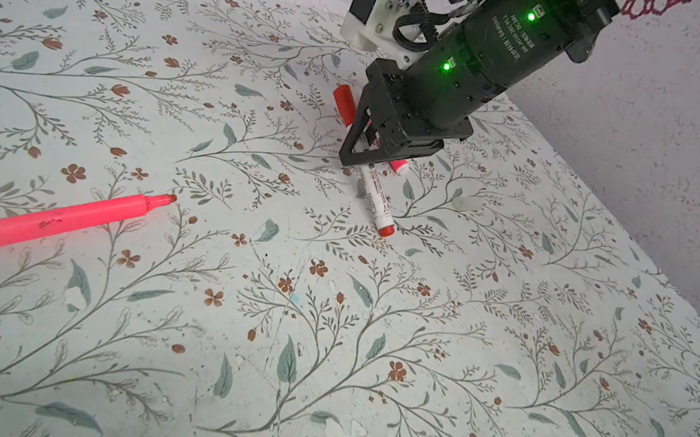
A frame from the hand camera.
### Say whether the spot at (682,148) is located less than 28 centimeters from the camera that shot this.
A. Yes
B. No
B.

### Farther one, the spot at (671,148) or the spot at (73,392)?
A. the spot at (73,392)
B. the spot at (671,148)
B.

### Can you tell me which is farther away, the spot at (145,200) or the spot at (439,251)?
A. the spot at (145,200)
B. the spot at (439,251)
B.

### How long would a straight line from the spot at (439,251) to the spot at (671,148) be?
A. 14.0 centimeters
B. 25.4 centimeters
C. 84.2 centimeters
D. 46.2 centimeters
D.

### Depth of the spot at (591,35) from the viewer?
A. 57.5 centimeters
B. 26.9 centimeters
B.

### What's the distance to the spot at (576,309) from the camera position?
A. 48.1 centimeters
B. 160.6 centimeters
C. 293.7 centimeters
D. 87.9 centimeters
A.

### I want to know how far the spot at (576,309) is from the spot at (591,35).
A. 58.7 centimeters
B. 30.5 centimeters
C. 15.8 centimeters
B.

